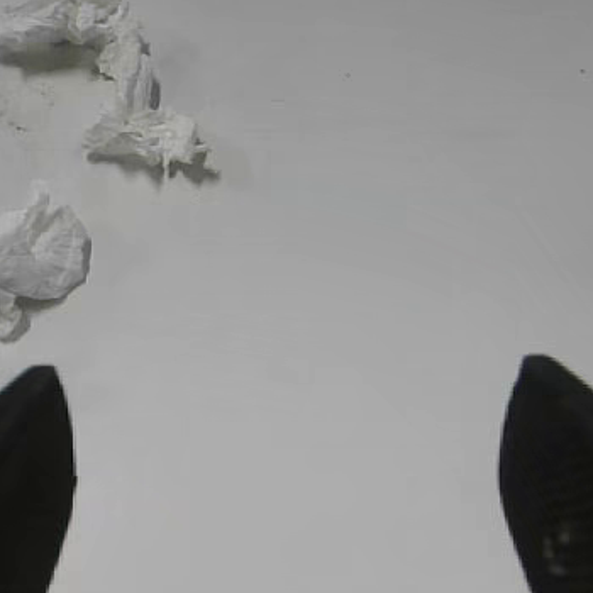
After a horizontal flip of the image, would the separate wad at [5, 261] sit on the left side of the long strung-out wad at [127, 63]? -> no
Which way should the long strung-out wad at [127, 63] slide to reach the nearer side edge of the photo, right or left? -> left
